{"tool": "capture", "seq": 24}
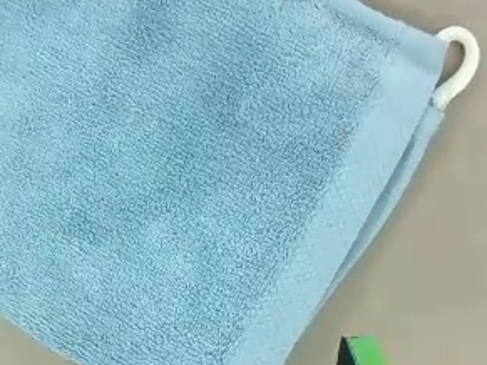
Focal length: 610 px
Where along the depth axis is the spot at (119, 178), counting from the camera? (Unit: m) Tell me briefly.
Approximately 0.226 meters.
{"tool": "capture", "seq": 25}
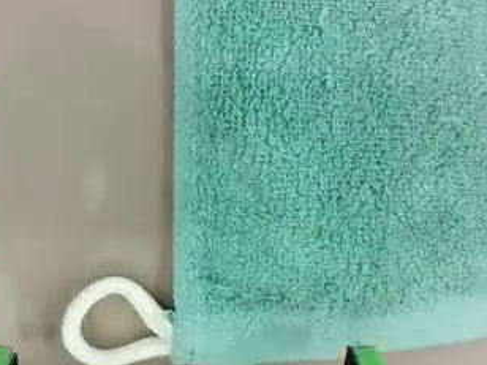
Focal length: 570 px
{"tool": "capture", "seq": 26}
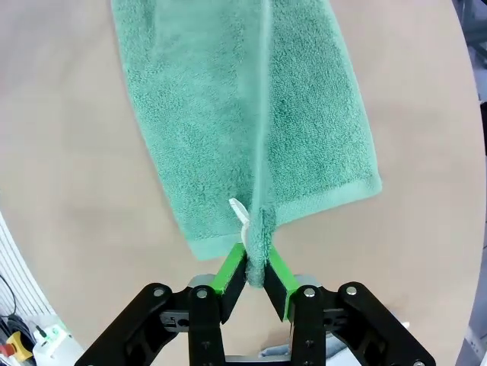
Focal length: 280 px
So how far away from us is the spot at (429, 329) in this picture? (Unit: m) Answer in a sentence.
I'd say 0.287 meters.
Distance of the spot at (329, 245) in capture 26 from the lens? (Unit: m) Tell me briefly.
Maybe 0.254 meters.
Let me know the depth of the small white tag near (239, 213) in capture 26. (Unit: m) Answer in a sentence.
Its depth is about 0.239 meters.
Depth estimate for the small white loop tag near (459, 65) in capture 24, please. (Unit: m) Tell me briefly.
About 0.216 meters.
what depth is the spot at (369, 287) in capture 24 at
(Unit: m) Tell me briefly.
Maybe 0.237 meters.
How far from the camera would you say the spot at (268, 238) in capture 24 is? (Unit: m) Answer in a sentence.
It's about 0.230 meters away.
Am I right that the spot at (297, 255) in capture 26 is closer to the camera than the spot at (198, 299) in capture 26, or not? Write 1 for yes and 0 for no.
0
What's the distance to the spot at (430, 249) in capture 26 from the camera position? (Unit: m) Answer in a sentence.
It's about 0.252 meters away.
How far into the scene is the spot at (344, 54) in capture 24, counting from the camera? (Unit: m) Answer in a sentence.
The spot at (344, 54) in capture 24 sits about 0.214 meters away.
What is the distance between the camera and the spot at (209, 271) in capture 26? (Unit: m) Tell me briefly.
0.269 meters or so.
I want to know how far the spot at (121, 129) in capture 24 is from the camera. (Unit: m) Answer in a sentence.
That's 0.221 meters.
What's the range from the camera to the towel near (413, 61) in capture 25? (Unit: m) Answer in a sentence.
The towel near (413, 61) in capture 25 sits about 0.146 meters away.
